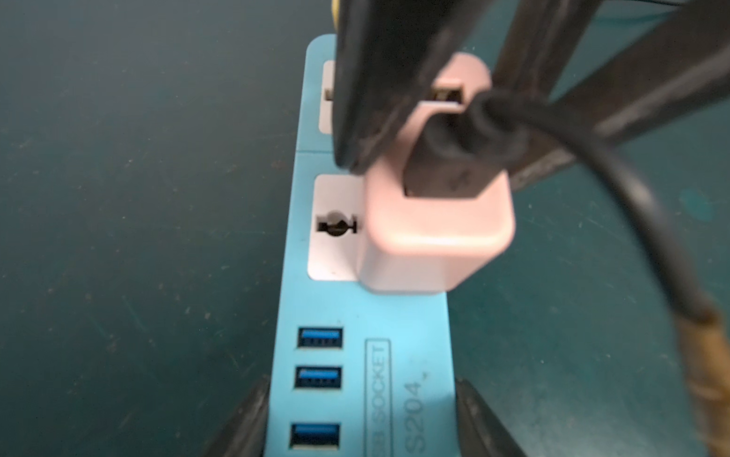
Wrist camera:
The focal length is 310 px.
(1) Which one is closer to the lens, the spot at pixel column 241, row 116 or the spot at pixel column 97, row 322, in this image?
Solution: the spot at pixel column 97, row 322
(2) I need the actual distance from the spot at pixel column 409, row 263 to the spot at pixel column 150, row 134, not the on-screen one. Measure in inches. No need to be exact. Don't use digits.
Solution: six inches
(3) For the log: distance between the spot at pixel column 403, row 193 and the spot at pixel column 97, row 322, in inches? No need to be exact. Don't use digits.
Solution: five inches
(4) Tell me the distance from the viewpoint to the spot at pixel column 356, row 439. Measure in inches. No need to be exact. Don't use digits.
Solution: three inches
(5) Between the spot at pixel column 13, row 107 and the spot at pixel column 403, row 193, which is further from where the shot was taken?
Solution: the spot at pixel column 13, row 107
(6) The spot at pixel column 409, row 263 and the spot at pixel column 150, row 134: how much farther off is the second one, in inches? No need to be exact. Don't use digits.
Solution: three inches
